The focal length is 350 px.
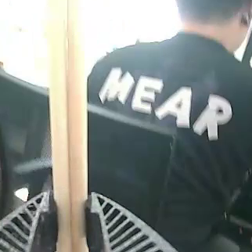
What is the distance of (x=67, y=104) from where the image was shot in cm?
11.1

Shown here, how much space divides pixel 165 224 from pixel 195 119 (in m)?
0.177

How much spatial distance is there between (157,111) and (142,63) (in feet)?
0.315

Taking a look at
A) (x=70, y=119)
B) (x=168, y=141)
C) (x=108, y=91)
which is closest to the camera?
(x=70, y=119)

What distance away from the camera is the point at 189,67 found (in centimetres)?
59.7

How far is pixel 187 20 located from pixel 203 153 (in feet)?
0.745

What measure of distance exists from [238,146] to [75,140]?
0.500m

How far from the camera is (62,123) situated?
0.370ft

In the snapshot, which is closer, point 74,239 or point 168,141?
point 74,239

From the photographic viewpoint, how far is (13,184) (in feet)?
2.091

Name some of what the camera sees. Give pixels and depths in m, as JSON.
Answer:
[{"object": "held chopsticks", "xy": [67, 73], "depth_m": 0.109}]

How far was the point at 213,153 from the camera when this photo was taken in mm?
579

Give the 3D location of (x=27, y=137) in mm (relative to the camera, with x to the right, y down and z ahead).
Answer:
(-168, 19, 597)

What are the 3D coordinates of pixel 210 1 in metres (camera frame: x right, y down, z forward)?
(0.133, -0.196, 0.587)

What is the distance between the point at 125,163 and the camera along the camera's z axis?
51.5 centimetres

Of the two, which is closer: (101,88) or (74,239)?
(74,239)

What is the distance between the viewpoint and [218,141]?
1.892 ft

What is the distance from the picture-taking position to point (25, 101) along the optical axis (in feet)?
1.882
